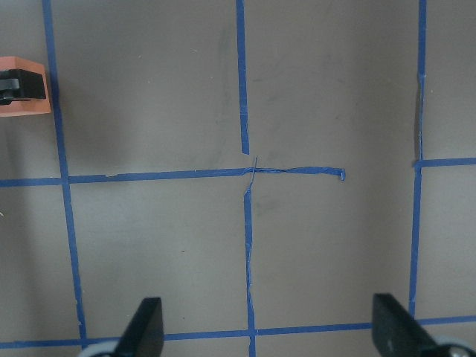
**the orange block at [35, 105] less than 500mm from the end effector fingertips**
Yes

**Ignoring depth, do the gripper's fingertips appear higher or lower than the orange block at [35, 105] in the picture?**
Lower

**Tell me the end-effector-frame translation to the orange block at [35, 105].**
Left: 251mm, then up: 118mm, then forward: 250mm

